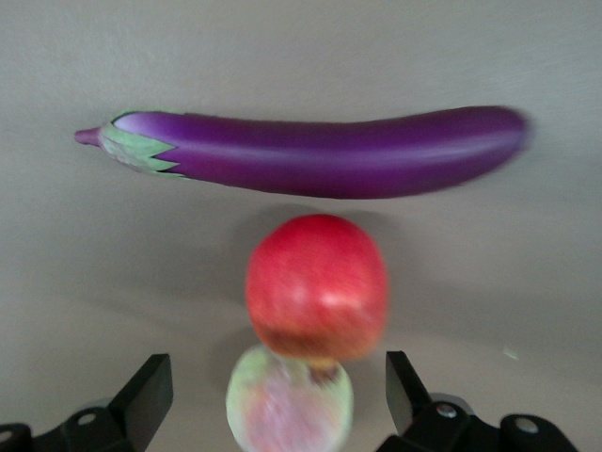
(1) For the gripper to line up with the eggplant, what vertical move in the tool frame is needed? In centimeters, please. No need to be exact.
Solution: Up 9 cm
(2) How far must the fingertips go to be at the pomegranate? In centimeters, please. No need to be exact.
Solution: 4 cm
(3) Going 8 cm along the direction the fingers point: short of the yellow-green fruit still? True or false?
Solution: False
